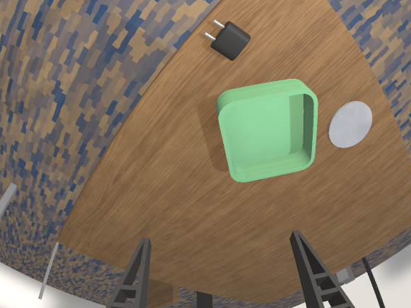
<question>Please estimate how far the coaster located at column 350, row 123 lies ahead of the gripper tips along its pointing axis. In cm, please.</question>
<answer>~25.0 centimeters.</answer>
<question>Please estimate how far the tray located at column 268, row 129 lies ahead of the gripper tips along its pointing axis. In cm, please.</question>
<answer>~25.1 centimeters.</answer>
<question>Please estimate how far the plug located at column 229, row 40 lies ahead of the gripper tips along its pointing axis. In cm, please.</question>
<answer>~22.7 centimeters.</answer>
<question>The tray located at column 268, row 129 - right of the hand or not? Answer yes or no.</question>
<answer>Yes.</answer>
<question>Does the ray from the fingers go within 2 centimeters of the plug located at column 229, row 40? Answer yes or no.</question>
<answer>No.</answer>
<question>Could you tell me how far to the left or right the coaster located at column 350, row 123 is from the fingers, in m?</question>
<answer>Right 0.252 meters.</answer>
